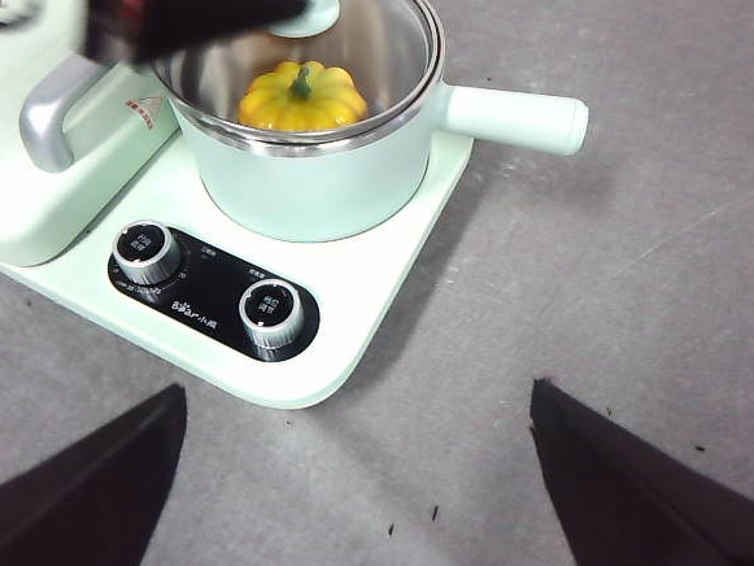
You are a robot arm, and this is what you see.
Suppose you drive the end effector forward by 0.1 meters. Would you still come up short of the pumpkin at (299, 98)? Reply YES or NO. YES
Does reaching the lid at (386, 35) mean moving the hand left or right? Right.
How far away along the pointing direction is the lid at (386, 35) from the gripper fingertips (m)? 0.271 meters from the fingertips.
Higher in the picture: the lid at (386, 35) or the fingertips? The lid at (386, 35) is higher in the picture.
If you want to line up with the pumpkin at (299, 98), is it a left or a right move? My answer: left.
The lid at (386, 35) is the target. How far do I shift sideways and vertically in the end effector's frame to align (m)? Aligning the claw with the lid at (386, 35) in the gripper's frame takes 0.017 meters to the right and 0.071 meters up.
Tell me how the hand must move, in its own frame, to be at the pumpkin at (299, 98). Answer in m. You'd move 0.035 meters to the left, 0.037 meters up and 0.256 meters forward.
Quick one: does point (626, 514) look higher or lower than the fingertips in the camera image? Point (626, 514) is lower in the camera image.
